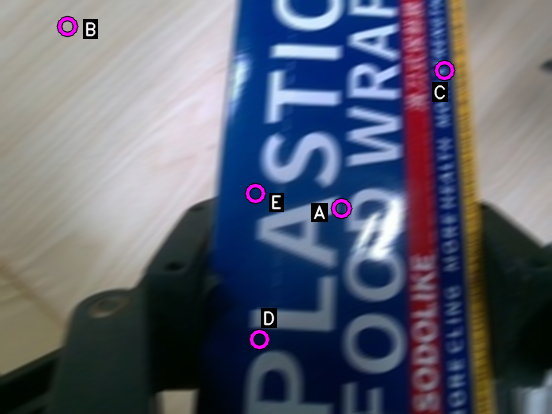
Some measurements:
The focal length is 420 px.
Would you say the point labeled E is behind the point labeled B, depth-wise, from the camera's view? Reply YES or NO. NO
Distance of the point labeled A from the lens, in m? 0.086
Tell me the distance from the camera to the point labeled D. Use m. 0.080
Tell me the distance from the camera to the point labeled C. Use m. 0.094
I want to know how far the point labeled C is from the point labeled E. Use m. 0.051
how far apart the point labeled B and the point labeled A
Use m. 0.260
